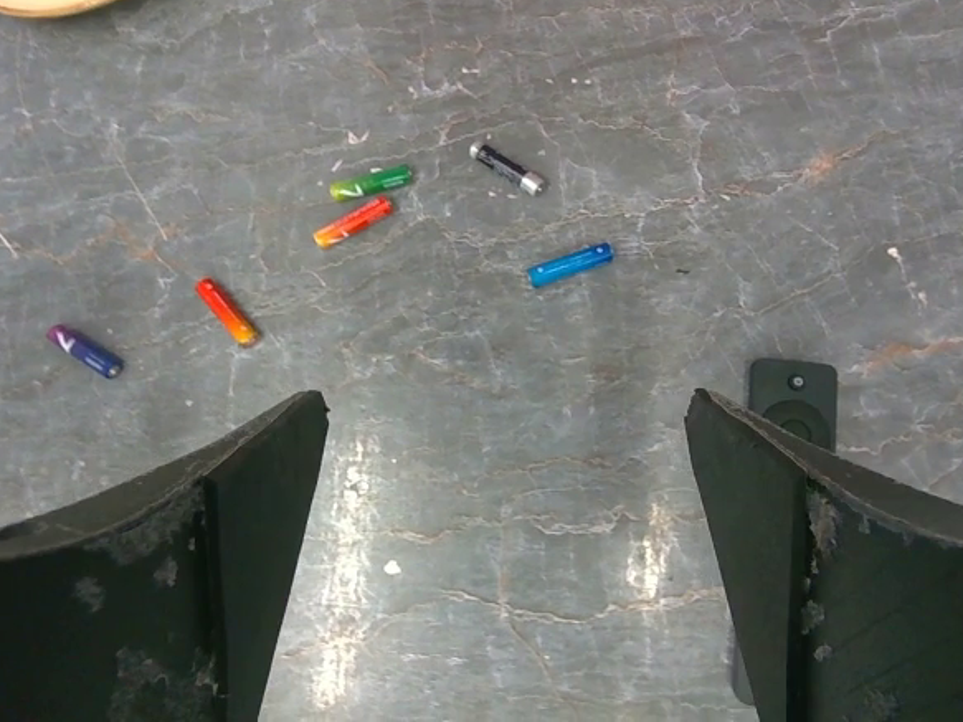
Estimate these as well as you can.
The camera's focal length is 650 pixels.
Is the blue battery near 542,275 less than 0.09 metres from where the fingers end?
No.
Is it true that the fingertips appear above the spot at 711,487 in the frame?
Yes.
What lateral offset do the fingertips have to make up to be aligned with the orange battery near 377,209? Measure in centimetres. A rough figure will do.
Left 7 centimetres.
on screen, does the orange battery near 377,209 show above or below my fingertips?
Above.
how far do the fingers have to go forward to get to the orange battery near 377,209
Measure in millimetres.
Around 180 millimetres.
